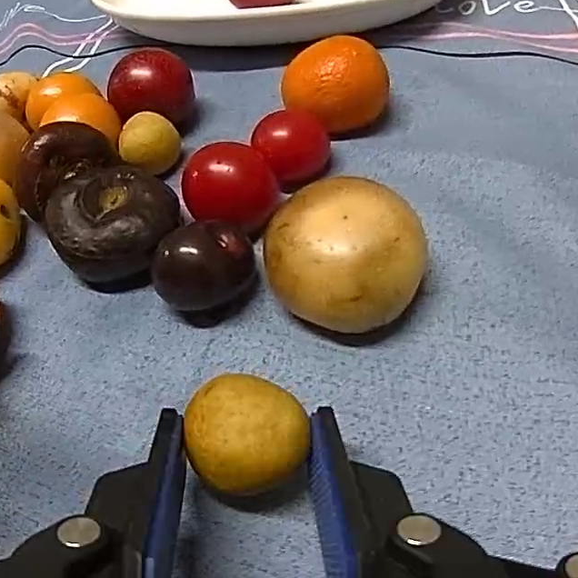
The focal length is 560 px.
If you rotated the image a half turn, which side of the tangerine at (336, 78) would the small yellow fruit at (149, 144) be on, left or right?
Right.
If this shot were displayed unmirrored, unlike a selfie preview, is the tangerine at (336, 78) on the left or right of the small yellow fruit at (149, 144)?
Right.
